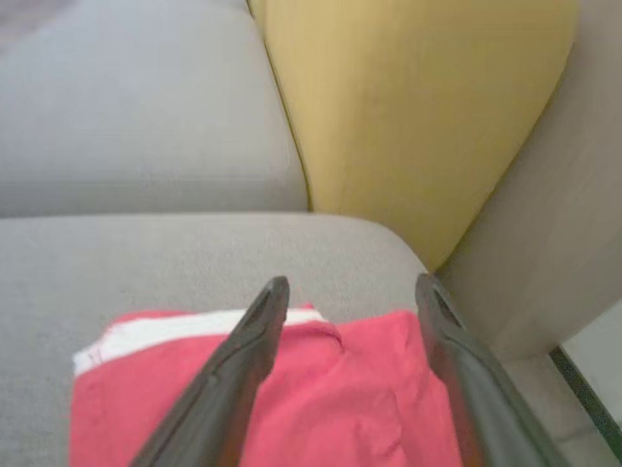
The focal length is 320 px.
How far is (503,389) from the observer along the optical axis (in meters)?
0.060

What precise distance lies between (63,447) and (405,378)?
0.213 m

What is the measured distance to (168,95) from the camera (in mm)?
582

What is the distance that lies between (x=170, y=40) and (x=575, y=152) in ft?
2.790

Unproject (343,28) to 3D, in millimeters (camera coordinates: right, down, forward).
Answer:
(42, -263, 424)

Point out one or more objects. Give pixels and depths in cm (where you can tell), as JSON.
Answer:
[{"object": "red cloth", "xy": [334, 396], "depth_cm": 16.1}, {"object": "white band", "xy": [153, 331]}, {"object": "yellow backrest", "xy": [411, 104], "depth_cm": 40.0}]

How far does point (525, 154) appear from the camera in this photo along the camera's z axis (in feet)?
1.623

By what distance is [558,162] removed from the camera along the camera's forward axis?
444 mm

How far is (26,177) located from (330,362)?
464 mm

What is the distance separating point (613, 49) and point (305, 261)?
1.536ft

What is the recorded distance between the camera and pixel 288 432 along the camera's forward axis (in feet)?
0.495

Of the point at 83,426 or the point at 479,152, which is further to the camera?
the point at 479,152

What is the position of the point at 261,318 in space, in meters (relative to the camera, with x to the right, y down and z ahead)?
(-0.013, 0.023, 0.088)

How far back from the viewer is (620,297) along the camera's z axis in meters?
0.534

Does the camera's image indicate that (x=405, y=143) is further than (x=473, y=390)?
Yes

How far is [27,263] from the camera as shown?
285 mm

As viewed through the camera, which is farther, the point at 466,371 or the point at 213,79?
the point at 213,79

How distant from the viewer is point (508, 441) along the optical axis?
5.1 cm
